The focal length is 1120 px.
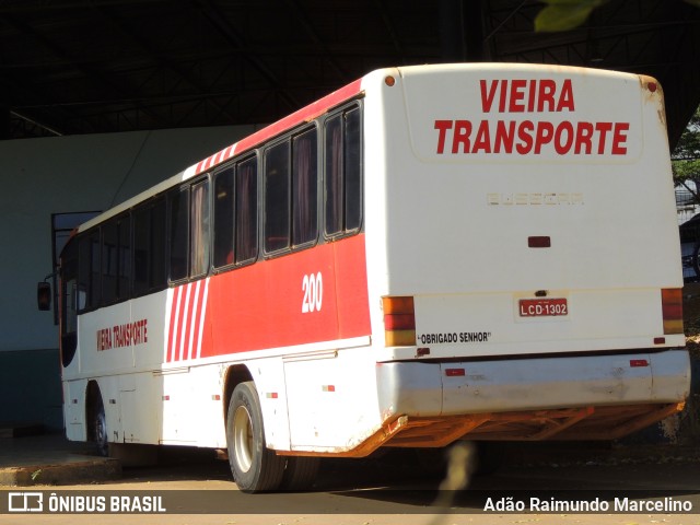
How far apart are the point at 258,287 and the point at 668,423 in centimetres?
544

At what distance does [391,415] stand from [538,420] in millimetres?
1344

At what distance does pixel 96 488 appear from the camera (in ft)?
38.0

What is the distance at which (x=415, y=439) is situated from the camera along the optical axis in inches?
324

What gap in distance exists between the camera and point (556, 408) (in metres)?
7.87

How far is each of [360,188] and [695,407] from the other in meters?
6.34

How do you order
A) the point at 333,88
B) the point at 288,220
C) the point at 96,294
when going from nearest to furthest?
the point at 288,220, the point at 96,294, the point at 333,88

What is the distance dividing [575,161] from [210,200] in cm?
405

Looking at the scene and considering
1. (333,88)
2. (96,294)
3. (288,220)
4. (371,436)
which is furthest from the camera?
(333,88)

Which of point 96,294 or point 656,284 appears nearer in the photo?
point 656,284

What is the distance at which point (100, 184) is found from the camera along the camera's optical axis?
2505 centimetres

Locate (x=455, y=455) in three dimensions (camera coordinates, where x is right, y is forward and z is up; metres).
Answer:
(1.05, 11.22, -1.93)

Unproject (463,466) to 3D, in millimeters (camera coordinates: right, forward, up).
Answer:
(1122, 11141, -2021)

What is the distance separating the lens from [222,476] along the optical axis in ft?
40.9

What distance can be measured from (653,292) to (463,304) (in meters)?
1.51

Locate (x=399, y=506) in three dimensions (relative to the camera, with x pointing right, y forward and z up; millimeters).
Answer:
(384, 8680, -1887)

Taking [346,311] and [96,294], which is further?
[96,294]

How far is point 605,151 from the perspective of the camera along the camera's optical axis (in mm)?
8336

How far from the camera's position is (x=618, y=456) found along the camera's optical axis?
12.1m

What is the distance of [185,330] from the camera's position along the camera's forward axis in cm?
1153

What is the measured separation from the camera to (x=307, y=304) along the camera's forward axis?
8742 millimetres

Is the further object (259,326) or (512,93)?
(259,326)

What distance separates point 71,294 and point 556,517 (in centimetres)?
1043
